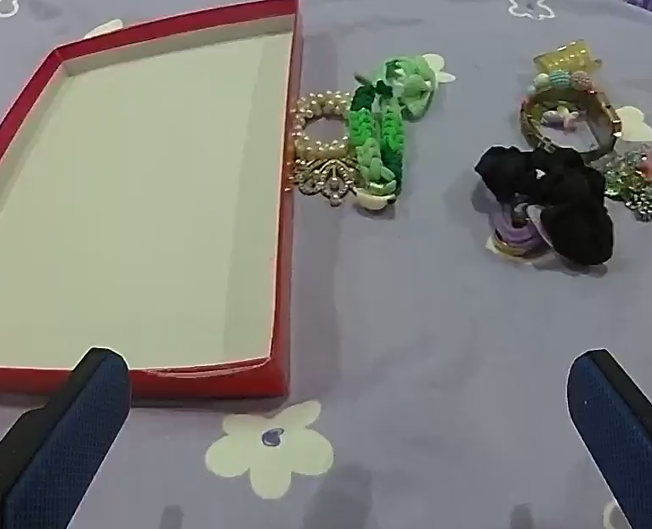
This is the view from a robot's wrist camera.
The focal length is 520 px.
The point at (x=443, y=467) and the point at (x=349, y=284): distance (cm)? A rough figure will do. ~9 cm
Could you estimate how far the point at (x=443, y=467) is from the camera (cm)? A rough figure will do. ~16 cm
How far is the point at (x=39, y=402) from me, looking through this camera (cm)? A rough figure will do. ~20 cm
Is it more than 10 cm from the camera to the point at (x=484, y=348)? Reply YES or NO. YES
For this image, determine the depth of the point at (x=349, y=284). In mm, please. ~229 mm
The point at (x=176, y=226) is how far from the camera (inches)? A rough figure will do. ~10 in
